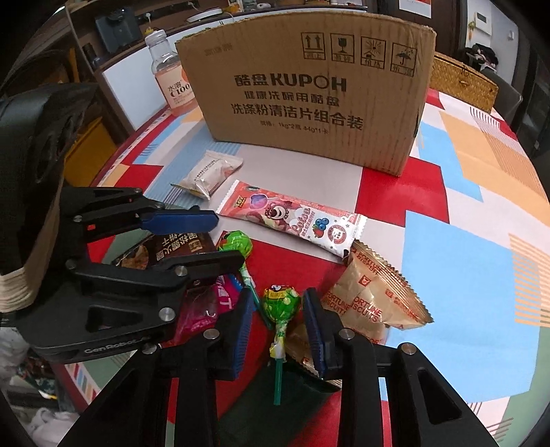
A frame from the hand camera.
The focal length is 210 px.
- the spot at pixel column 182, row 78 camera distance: 284 mm
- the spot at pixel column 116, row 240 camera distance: 204 mm
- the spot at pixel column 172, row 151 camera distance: 271 mm
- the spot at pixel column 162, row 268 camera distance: 99 mm
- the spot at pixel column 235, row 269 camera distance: 140 mm
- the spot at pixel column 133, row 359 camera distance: 57 mm
